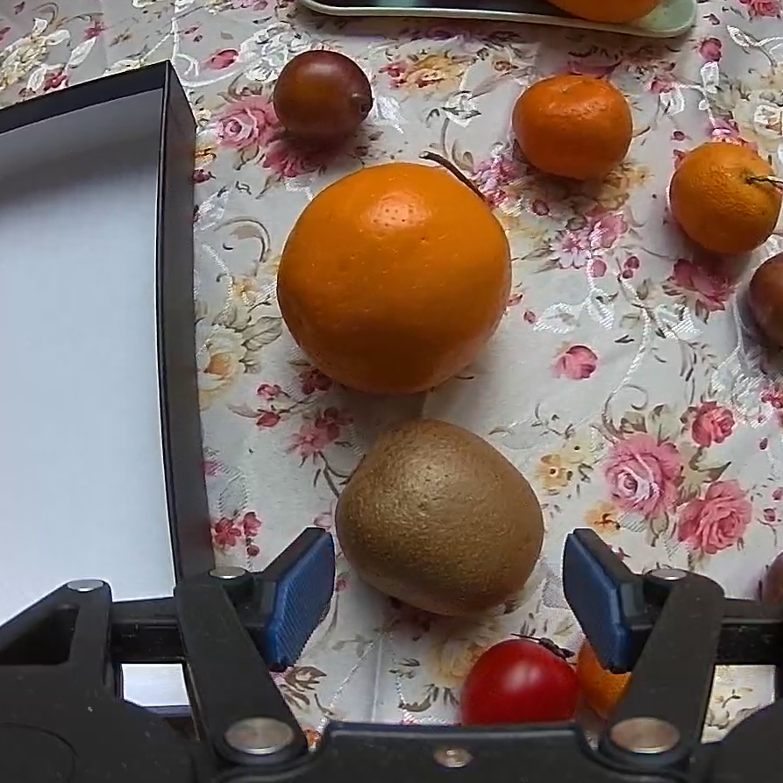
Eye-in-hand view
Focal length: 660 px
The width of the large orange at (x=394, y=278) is 61 mm.
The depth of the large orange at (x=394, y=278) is 159 mm.
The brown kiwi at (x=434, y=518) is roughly 54 mm across.
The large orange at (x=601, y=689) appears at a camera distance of 171 mm.
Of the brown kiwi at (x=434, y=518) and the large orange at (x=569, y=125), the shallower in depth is the brown kiwi.
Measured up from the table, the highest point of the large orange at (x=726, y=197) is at 32 mm.
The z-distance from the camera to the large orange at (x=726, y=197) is 202 mm.
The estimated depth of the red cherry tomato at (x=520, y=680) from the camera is 171 mm.
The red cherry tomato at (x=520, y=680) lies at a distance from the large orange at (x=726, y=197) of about 167 mm.
